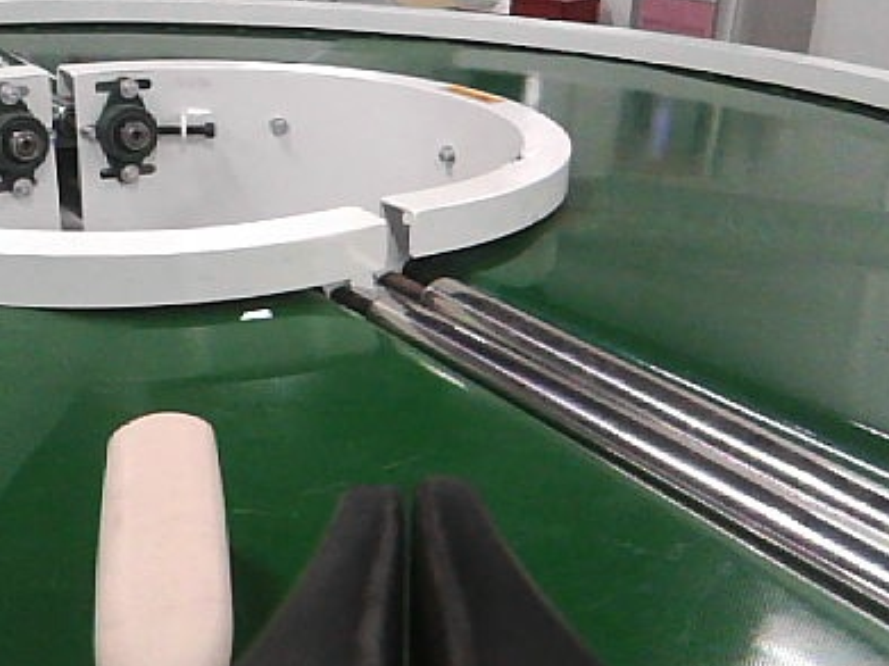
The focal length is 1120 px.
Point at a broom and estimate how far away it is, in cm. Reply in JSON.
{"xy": [167, 573], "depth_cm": 32.4}
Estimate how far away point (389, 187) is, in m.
1.156
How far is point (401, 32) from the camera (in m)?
1.750
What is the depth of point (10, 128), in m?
1.053
